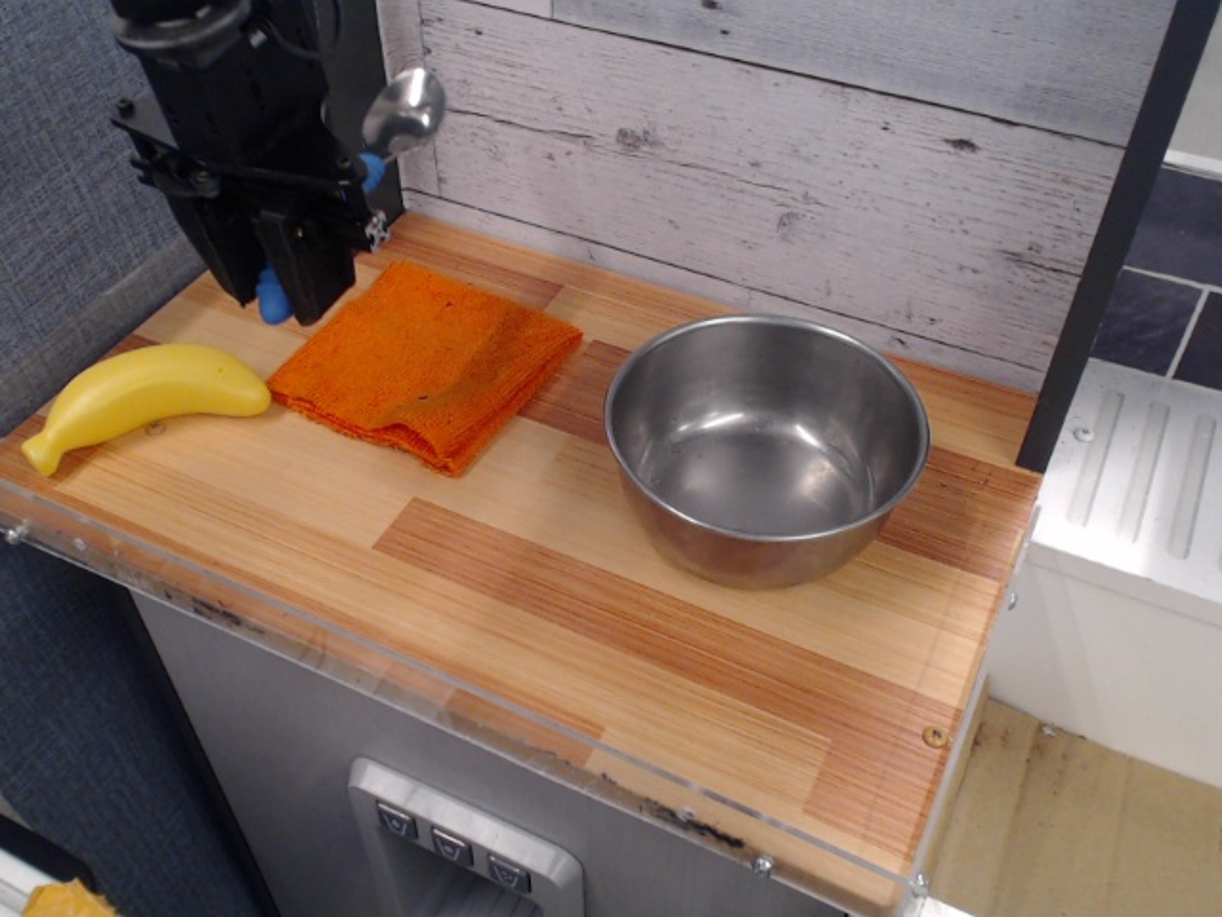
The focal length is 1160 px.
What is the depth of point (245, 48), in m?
0.344
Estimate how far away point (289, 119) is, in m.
0.370
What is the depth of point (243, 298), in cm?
42.0
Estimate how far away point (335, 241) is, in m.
0.378
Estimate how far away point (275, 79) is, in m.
0.359
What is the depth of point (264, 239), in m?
0.421
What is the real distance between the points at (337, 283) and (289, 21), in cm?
9.0
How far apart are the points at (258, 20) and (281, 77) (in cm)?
2.0
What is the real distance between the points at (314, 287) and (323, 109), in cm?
5.8
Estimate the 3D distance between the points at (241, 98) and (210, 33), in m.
0.024
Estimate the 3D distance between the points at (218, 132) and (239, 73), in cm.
1.9
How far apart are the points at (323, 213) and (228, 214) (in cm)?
4.8
